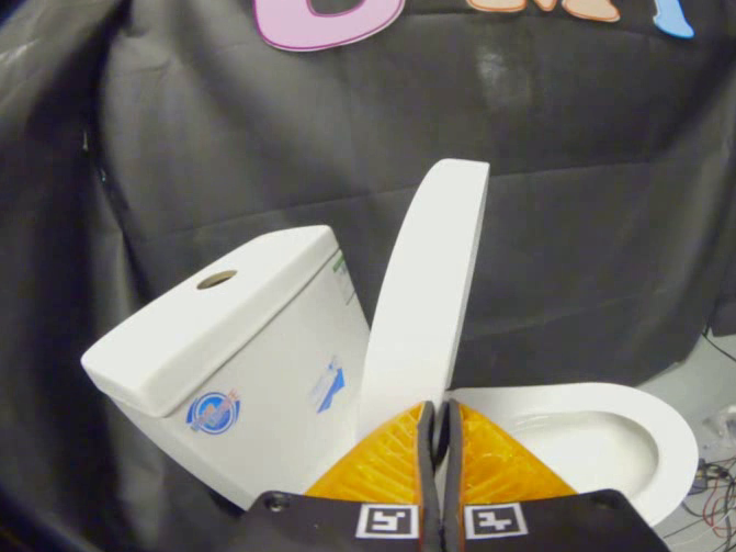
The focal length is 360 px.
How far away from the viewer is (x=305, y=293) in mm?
384

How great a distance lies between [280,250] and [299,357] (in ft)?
0.45

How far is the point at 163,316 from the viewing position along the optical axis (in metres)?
0.29

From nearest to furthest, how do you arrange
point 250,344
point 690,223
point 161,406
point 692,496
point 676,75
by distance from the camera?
point 161,406, point 250,344, point 692,496, point 676,75, point 690,223

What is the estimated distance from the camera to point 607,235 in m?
0.66

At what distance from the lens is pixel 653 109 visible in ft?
1.70

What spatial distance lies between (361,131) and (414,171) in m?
0.12

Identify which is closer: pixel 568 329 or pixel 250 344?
pixel 250 344

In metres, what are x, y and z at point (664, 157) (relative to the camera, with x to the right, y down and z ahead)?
(0.667, -0.324, 0.579)

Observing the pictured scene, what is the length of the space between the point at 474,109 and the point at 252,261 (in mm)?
472

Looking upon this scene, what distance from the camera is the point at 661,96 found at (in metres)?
0.50

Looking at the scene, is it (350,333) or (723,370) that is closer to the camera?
(350,333)

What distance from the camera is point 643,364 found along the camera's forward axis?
0.77 metres

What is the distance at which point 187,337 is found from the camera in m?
0.24

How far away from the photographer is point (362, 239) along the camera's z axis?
0.65 m

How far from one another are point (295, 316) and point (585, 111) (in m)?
0.66

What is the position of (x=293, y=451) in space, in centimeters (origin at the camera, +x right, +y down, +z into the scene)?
(-8.4, 19.8, 31.7)

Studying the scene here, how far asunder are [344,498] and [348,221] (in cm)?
58.9

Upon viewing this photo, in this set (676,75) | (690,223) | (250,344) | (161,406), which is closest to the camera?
(161,406)

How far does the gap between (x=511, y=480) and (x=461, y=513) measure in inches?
0.87

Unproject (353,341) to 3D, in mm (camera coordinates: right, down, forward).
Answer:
(-21, 99, 469)

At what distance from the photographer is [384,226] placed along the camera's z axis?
644mm

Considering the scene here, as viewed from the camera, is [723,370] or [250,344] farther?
[723,370]
